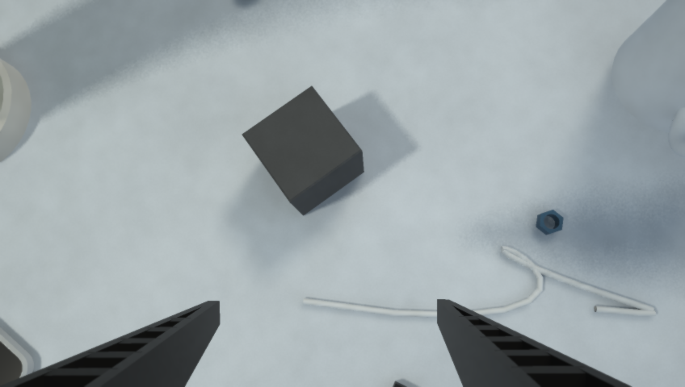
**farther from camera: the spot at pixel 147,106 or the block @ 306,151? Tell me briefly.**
The spot at pixel 147,106.

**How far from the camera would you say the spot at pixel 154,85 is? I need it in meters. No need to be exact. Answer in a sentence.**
Its depth is about 0.30 m.

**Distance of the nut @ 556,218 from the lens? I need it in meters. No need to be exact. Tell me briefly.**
Approximately 0.26 m.

